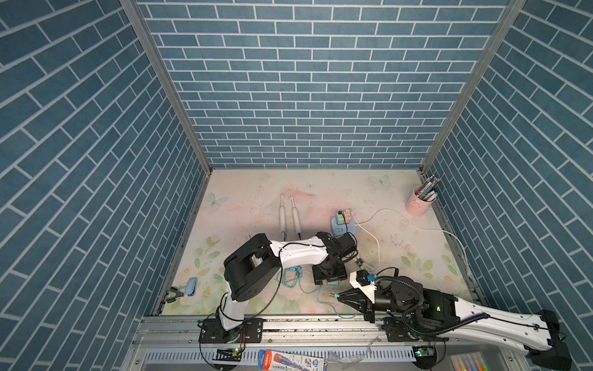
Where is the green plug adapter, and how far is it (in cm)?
(340, 220), 94.9 cm
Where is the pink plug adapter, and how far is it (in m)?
(347, 212), 0.961 m
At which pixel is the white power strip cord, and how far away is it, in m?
(410, 220), 1.036 m
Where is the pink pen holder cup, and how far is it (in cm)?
(420, 198), 100.1 cm
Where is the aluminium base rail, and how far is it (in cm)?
(340, 339), 74.2 cm
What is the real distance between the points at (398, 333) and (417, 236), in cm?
40.1
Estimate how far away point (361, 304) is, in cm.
62.2
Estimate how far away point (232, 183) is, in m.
1.180
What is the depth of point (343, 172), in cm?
123.0
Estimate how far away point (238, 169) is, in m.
1.274
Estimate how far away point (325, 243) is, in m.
0.634
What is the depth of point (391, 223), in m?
1.024
